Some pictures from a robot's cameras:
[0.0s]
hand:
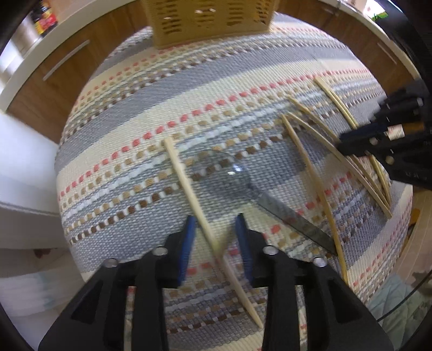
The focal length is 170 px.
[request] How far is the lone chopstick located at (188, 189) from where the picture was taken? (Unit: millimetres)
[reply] Its depth is about 134mm.
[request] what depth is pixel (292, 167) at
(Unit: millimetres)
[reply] It's 138mm away.
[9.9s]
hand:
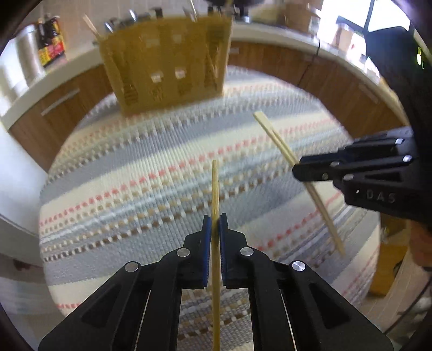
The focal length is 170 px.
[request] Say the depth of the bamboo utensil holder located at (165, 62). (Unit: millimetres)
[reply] 178mm.
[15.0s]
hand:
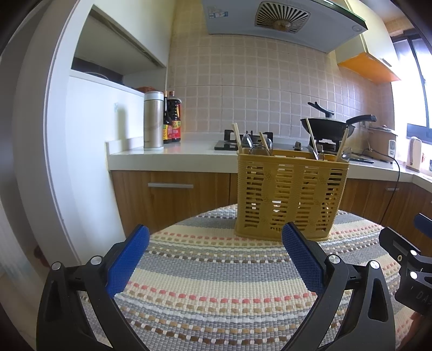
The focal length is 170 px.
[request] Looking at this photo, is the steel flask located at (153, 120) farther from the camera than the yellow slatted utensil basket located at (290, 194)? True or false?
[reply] True
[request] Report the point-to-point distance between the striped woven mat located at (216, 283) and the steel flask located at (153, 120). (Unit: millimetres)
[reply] roughly 496mm
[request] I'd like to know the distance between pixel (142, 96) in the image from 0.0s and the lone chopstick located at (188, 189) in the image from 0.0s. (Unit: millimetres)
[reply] Around 117mm, point to point.
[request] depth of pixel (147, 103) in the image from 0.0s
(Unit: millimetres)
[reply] The camera is 152mm from pixel (147, 103) in the image from 0.0s.
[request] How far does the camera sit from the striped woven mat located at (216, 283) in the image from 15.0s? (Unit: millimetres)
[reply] I'd say 185mm.
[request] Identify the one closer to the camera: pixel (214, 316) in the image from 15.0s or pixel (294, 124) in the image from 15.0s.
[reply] Should be pixel (214, 316) in the image from 15.0s.
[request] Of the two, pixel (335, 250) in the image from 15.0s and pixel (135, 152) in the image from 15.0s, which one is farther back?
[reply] Probably pixel (135, 152) in the image from 15.0s.
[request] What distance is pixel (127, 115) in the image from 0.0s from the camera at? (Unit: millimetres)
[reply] Roughly 150mm from the viewpoint.
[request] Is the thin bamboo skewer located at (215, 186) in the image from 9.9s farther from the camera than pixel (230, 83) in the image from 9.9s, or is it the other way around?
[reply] That's pixel (230, 83) in the image from 9.9s.
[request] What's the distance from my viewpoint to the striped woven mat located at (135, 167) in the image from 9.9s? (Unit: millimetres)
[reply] It's about 185mm away.
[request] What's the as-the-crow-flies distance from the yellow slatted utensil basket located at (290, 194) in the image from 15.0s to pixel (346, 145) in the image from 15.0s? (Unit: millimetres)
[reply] About 1167mm apart.
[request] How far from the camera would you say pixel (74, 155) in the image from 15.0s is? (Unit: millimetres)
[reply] Approximately 315mm.
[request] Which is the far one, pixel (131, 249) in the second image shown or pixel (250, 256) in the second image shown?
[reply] Pixel (131, 249) in the second image shown is further.
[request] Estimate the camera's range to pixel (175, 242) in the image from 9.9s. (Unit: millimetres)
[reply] Pixel (175, 242) in the image from 9.9s sits about 148mm away.
